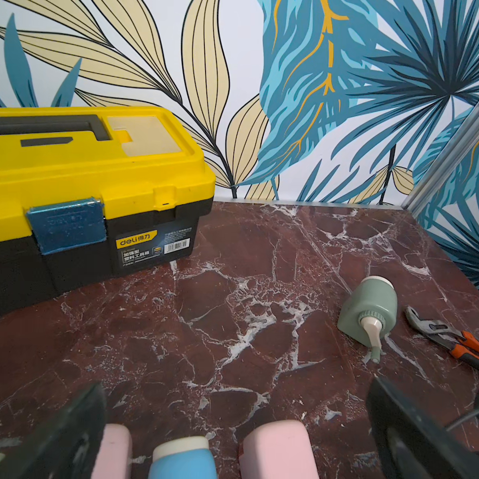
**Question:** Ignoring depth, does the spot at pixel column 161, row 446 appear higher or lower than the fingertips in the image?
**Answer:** In the image, the spot at pixel column 161, row 446 appears lower than the fingertips.

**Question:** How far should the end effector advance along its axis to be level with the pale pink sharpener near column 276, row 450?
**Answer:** Looks like 7.1 centimetres.

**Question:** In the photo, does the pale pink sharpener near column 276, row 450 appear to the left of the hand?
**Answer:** No.

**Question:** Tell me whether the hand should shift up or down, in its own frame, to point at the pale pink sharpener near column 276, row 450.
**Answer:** Go down.

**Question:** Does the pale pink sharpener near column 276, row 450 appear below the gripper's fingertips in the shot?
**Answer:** Yes.

